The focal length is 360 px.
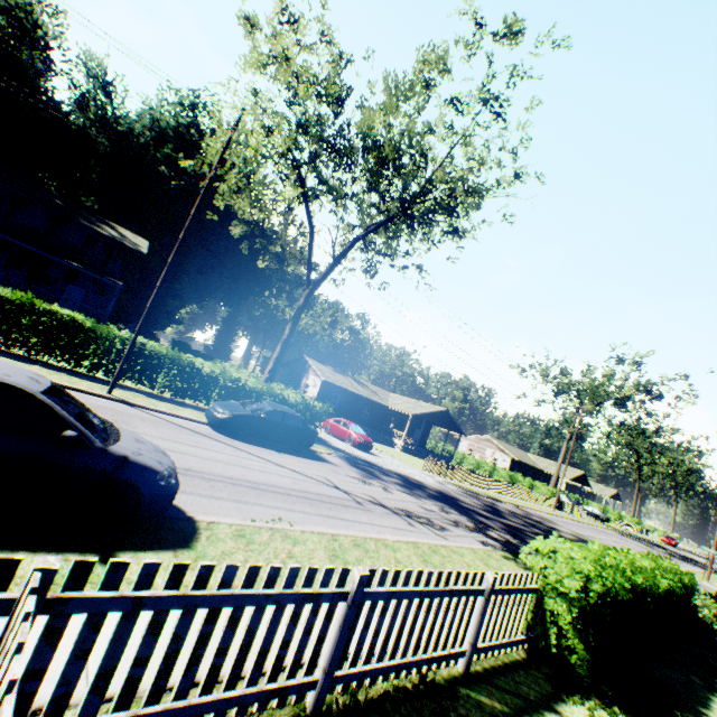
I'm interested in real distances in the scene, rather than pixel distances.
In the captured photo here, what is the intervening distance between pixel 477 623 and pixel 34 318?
17572 millimetres

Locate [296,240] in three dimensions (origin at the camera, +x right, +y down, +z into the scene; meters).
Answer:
(-3.86, -7.35, 22.28)

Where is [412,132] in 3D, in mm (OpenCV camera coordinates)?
(2386, -9913, 15742)

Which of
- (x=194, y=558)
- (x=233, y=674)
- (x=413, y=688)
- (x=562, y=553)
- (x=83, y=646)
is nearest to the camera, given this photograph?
(x=83, y=646)

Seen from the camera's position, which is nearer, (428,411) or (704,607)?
(704,607)

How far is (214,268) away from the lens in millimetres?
56031

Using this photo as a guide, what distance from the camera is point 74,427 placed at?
4.57 m

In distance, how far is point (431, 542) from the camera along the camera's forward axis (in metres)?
9.73

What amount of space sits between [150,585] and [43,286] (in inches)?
1398

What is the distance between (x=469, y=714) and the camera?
4062mm

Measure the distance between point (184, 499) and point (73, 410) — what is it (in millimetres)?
2883

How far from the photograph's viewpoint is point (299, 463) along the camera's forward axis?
13945 mm

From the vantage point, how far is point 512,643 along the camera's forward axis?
556 cm

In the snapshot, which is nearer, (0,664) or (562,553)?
(0,664)

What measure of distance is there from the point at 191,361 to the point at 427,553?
13.7m

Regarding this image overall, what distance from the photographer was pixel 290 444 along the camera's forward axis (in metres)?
16.0

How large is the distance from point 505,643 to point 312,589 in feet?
13.5

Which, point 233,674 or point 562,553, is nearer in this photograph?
point 233,674

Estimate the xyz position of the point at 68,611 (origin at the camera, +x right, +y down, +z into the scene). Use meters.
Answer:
(-1.73, 1.51, 2.15)

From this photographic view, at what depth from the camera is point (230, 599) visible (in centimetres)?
274

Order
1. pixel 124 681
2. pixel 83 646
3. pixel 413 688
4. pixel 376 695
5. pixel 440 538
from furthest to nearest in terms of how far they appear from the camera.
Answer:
pixel 440 538 > pixel 413 688 > pixel 376 695 > pixel 124 681 > pixel 83 646

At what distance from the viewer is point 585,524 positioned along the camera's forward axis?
37469 millimetres

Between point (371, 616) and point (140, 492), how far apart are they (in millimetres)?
3461
